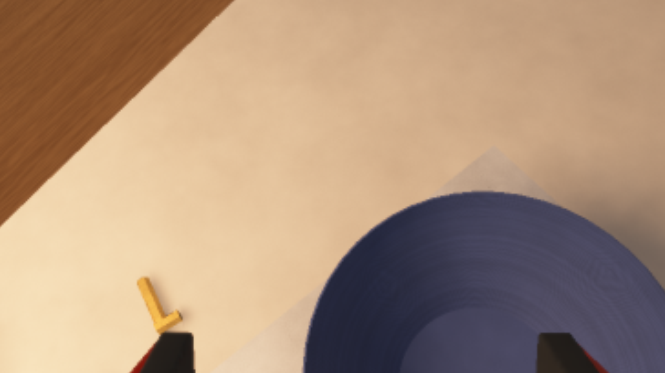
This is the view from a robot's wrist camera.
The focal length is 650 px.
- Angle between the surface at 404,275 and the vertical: 35 degrees
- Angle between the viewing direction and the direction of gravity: 26 degrees
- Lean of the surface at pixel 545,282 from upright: 37 degrees
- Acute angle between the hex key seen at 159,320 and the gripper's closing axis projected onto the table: 59 degrees
